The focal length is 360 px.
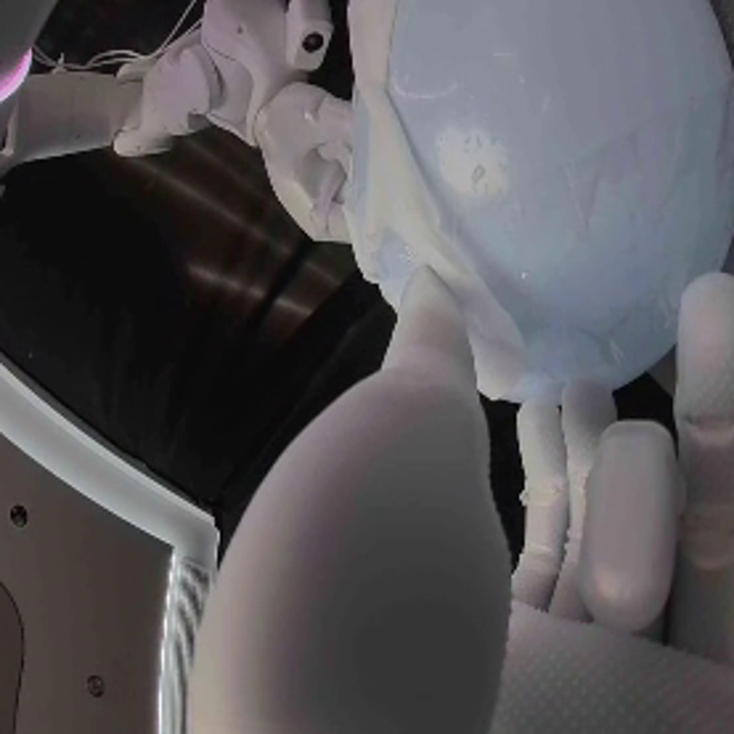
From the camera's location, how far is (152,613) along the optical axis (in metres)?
1.162

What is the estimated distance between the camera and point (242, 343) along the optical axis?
4.056ft

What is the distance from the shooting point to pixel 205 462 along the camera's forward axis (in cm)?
144.6

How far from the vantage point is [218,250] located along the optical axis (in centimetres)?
106.2

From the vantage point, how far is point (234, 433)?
1407 mm

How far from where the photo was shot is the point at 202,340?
3.902ft

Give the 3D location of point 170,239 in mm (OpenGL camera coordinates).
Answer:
(-585, 306, -1007)

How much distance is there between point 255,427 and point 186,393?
11.39 inches

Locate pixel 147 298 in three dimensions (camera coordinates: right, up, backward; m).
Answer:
(-0.699, 0.189, -1.070)

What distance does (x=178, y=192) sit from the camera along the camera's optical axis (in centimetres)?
94.5

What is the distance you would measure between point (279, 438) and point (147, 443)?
548 millimetres

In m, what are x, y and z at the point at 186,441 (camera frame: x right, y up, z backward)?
(-0.723, -0.208, -1.371)

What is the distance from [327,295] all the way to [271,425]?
0.486 metres

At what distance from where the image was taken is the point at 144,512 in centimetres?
132.0

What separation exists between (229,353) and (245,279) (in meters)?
0.228

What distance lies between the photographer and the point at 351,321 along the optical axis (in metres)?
1.295

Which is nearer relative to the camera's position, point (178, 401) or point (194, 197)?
point (194, 197)

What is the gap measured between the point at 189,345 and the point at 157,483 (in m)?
0.571

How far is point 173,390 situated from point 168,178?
1.937 feet
